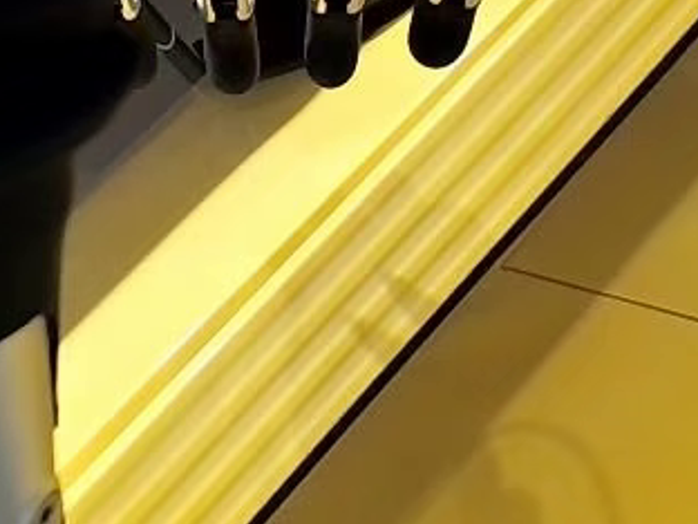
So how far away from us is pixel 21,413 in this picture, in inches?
I'd say 2.8 in.
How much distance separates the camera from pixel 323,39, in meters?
0.168 m from the camera.
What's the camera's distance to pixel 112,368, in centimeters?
I'd say 23.3 cm.
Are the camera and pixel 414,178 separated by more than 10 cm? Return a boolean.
true
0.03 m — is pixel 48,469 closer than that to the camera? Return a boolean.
false
